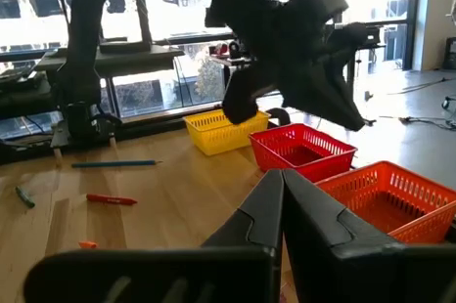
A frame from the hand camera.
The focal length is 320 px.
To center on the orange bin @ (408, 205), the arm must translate right.
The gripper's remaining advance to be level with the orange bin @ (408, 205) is 23.2 centimeters.
